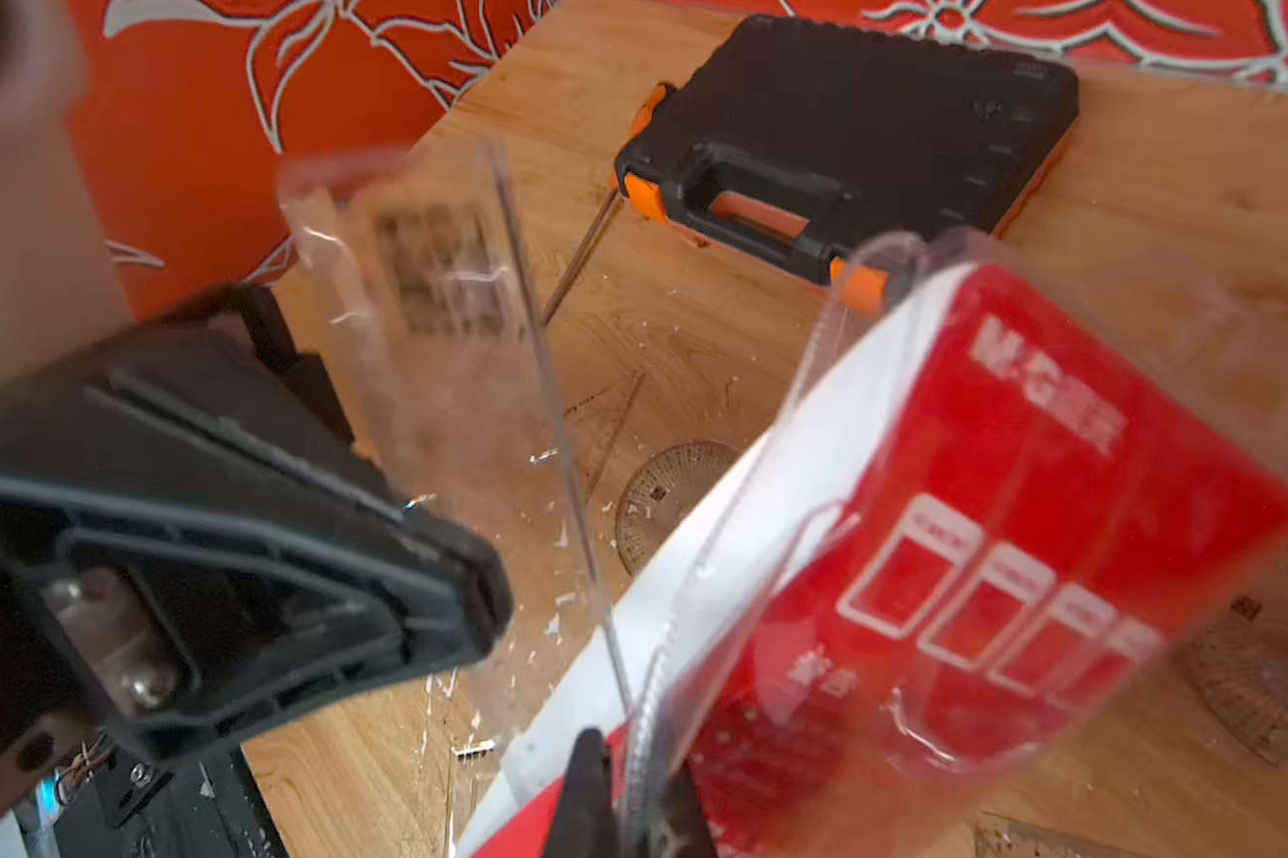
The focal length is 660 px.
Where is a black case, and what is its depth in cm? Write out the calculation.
Position in the image: (875, 131)
Endpoints: (647, 125), (1029, 186)
Size in pixels = √((1029 - 647)² + (186 - 125)²) = 387 px
True size ≈ 26.9 cm
Depth = focal length · true size / size in pixels = 660 · 26.9 / 387 = 45.9 cm
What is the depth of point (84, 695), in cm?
12.5
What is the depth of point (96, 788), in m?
0.446
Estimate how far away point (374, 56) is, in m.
0.744
